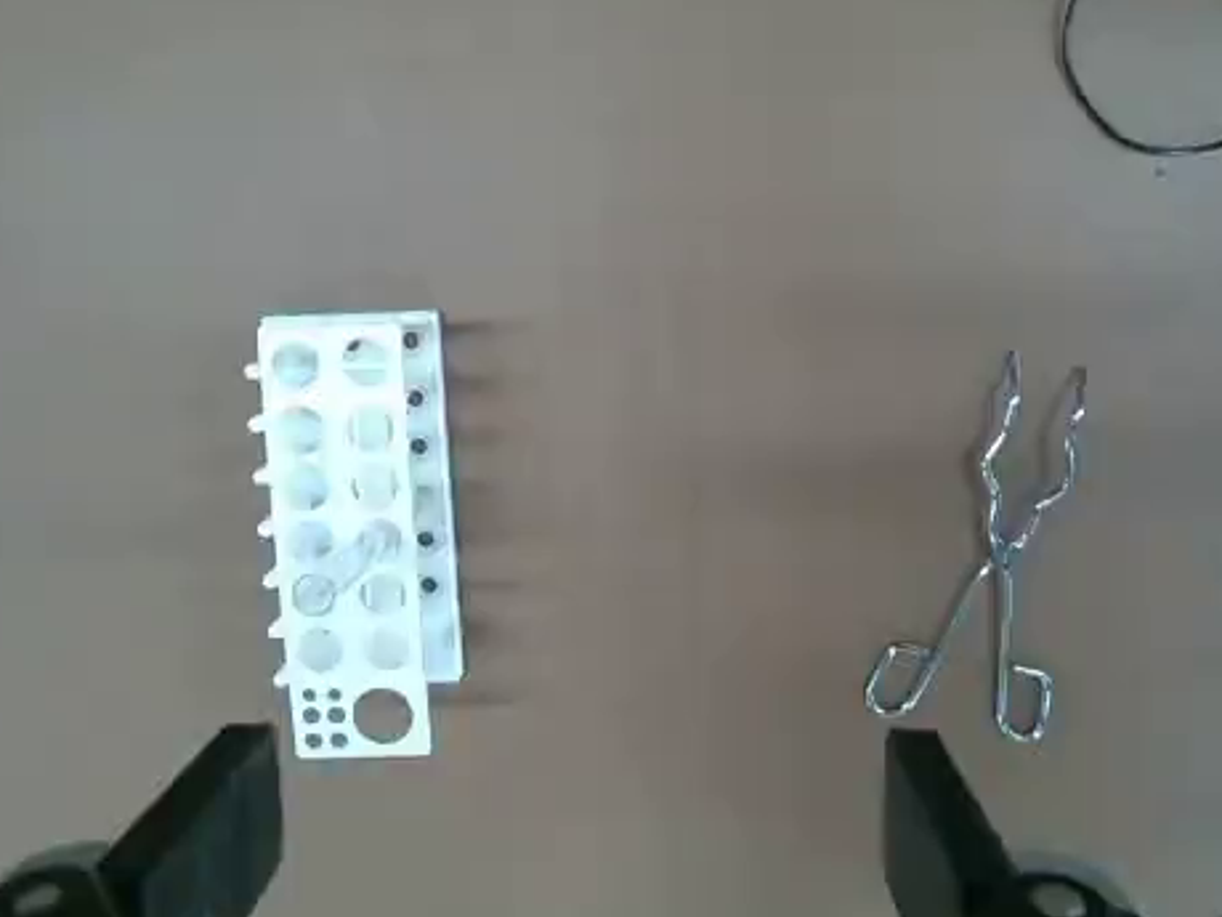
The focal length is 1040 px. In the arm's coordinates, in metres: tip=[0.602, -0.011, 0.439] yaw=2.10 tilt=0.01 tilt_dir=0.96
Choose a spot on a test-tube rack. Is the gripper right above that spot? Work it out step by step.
Test-tube rack: at (354, 532)
Where the gripper would land: (640, 392)
Error right in the image ~ -0.140 m
Error up in the image ~ -0.057 m
Image right, in the arm's axes = (cos(yaw), sin(yaw)) = (cos(2.10), sin(2.10)) = (-0.505, 0.863)
Image up, in the arm's axes = (-sin(yaw), cos(yaw)) = (-0.863, -0.505)
Move = error right * image right + error up * image up = -0.140 * (-0.505, 0.863) + (-0.057) * (-0.863, -0.505) = (0.120, -0.092) m
Target = tip + move = (0.602, -0.011) + (0.120, -0.092) = (0.722, -0.103) m
Length of the move = sqrt(0.120**2 + (-0.092)**2) = 0.151 m
Lined up (within 0.02 m)? 0.151 >= 0.02, so no
